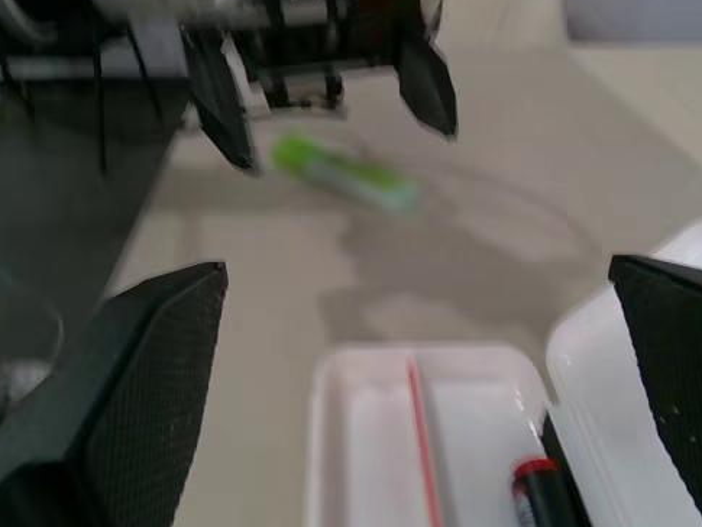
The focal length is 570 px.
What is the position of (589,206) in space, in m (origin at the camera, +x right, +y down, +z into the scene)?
(0.163, -0.039, 0.383)

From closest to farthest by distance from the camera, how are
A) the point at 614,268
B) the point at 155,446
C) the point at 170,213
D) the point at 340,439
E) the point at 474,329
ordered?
the point at 155,446, the point at 614,268, the point at 340,439, the point at 474,329, the point at 170,213

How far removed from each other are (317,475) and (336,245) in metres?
0.157

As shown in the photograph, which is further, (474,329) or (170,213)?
(170,213)

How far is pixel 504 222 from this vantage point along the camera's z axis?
1.200 ft

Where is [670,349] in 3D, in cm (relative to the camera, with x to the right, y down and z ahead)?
(4.7, 1.3, 8.2)

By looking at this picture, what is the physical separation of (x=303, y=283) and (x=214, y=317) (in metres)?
0.220

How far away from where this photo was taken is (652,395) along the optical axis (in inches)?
3.46

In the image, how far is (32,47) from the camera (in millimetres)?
294

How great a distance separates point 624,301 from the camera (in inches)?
3.82

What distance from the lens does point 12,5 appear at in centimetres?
27.1

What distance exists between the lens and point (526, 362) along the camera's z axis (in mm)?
243

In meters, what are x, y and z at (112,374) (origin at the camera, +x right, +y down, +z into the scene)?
(-0.026, 0.012, 0.064)

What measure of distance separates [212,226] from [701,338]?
321mm

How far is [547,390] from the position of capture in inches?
9.98

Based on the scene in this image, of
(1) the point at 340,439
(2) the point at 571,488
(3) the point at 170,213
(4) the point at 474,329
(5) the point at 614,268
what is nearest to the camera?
(5) the point at 614,268

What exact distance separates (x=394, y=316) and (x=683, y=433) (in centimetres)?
21.9

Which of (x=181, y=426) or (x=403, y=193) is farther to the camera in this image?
(x=403, y=193)

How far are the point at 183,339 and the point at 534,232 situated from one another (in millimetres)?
309

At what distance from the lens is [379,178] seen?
0.404 m

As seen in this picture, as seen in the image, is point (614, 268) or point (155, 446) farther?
point (614, 268)

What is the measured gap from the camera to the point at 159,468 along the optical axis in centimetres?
7.4

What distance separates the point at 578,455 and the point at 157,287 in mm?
180
